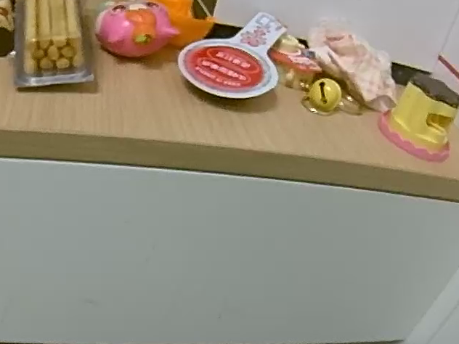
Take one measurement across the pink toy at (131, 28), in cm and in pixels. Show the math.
True size ≈ 4.5 cm
Edge pixels: (95, 34), (172, 22)
Apparent size = sqrt((172 - 95)^2 + (34 - 22)^2) = 78 px
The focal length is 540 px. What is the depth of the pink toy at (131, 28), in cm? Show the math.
Distance = focal length * true size / apparent size = 540 * 4.5 / 78 = 31.2 cm
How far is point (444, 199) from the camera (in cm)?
30.6
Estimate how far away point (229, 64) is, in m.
0.29
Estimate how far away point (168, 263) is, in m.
0.31
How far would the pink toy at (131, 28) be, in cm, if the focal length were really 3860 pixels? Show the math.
Distance = focal length * true size / apparent size = 3860 * 4.5 / 78 = 222.7 cm
